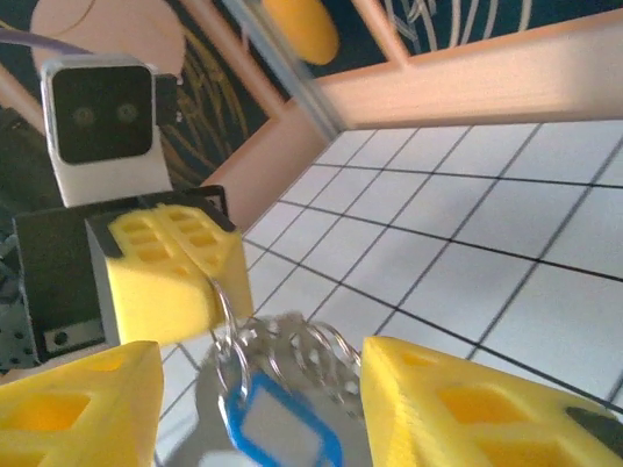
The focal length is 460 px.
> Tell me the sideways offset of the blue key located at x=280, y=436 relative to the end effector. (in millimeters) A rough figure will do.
6 millimeters right
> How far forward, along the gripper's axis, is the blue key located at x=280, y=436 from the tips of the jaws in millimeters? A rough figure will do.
~16 millimeters
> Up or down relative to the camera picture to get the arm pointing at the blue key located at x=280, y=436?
down
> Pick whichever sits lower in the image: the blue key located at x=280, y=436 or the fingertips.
the blue key located at x=280, y=436
